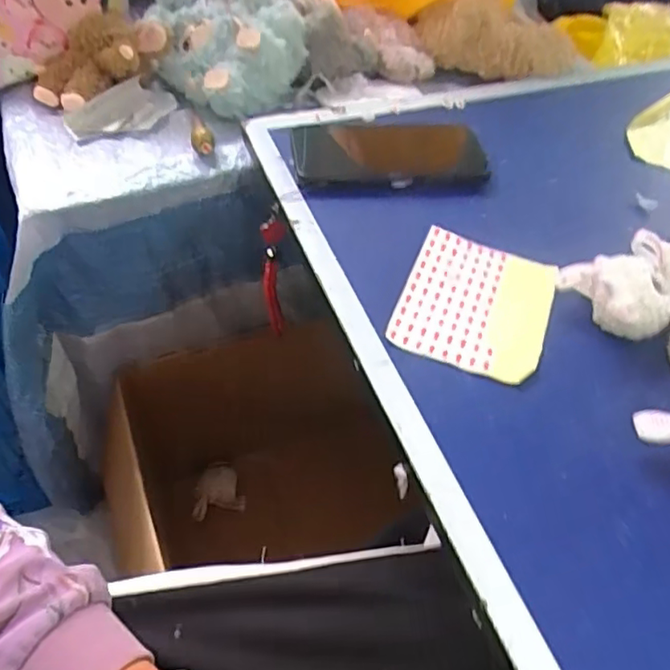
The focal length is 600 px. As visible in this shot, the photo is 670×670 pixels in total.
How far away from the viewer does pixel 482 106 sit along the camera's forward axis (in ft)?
1.93

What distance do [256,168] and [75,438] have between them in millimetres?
362

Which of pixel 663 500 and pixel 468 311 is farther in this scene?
pixel 468 311

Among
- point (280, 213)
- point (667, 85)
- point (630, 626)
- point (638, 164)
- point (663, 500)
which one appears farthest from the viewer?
point (667, 85)

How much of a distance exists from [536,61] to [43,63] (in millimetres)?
499

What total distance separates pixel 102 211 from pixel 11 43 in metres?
0.20

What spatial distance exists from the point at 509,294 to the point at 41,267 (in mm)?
404

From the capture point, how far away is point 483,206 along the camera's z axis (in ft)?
1.62

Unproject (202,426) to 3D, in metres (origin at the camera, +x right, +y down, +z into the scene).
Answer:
(-0.184, 0.126, 0.828)

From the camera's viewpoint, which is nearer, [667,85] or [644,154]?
[644,154]

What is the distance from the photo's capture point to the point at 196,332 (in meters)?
0.66

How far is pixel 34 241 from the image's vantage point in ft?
1.68

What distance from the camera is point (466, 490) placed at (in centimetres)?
33.2

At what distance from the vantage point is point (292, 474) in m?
0.86

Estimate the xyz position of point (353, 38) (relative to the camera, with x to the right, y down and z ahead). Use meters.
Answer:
(0.021, -0.330, 0.664)

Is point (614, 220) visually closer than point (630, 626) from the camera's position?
No

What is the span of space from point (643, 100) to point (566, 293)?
30.4cm

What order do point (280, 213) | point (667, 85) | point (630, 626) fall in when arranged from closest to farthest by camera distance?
point (630, 626), point (280, 213), point (667, 85)

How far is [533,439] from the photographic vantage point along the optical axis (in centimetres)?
34.8

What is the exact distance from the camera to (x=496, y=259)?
45.3cm

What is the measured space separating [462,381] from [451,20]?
1.457ft

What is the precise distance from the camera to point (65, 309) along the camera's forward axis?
587 mm

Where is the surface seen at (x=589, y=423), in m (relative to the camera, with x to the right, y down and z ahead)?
(0.153, 0.053, 0.359)
